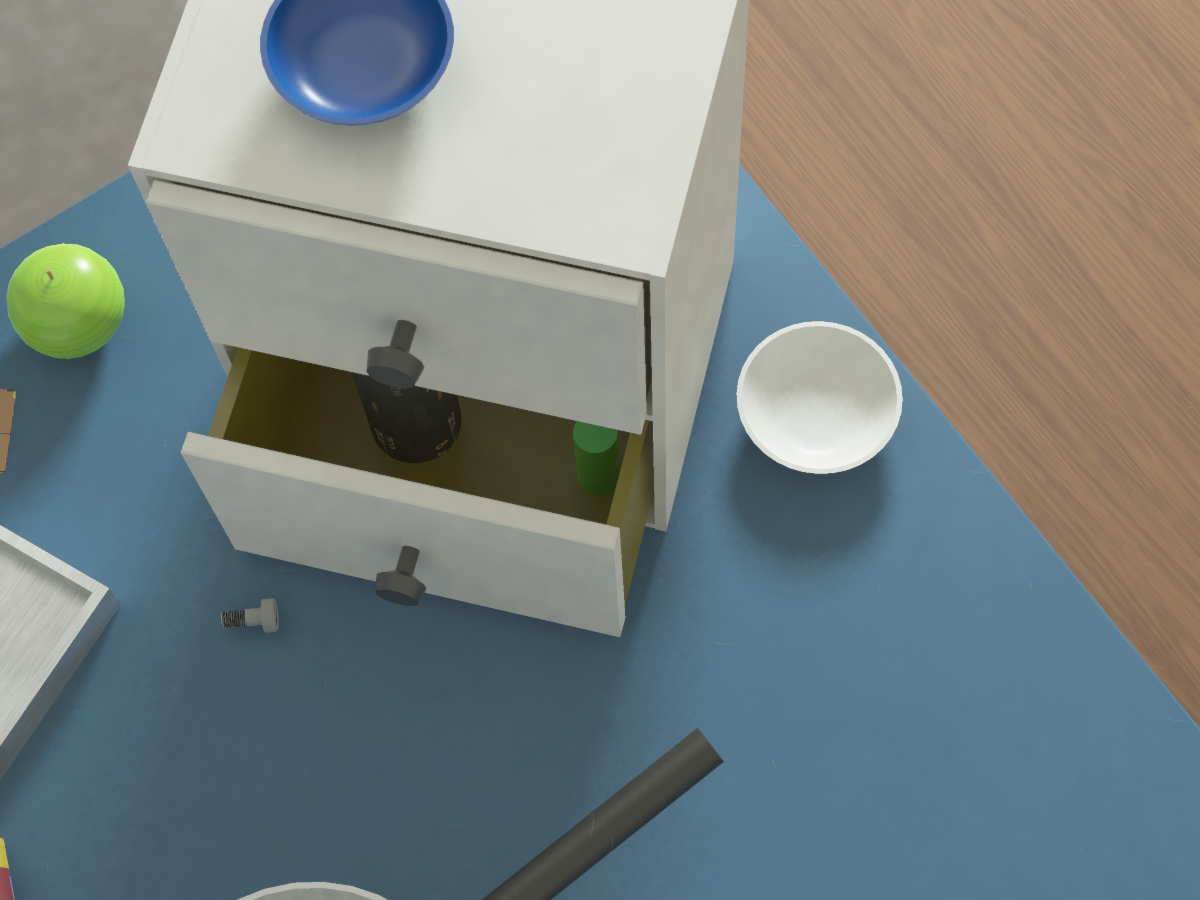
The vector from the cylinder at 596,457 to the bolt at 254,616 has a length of 22 cm.
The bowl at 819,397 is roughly 9 cm across.
